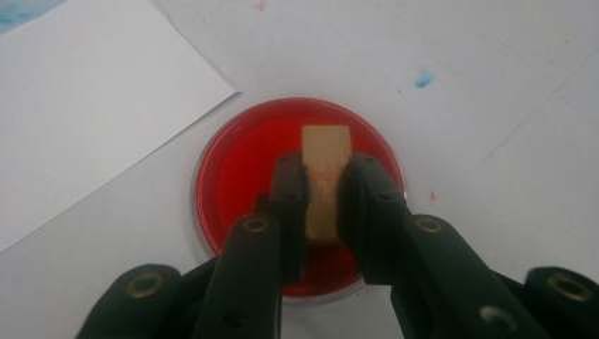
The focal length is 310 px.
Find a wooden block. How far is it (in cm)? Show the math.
Pixel: (325, 139)
Opposite edges: (327, 126), (327, 243)
Apparent span = 243 - 126 = 117 px
True span ~ 3.7 cm
Depth = focal length * true span / apparent span = 310 * 3.7 / 117 = 9.8 cm
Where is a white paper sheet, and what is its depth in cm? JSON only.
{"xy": [109, 84], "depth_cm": 14.3}
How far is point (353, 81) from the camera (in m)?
0.15
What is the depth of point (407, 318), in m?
0.07
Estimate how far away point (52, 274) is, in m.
0.11
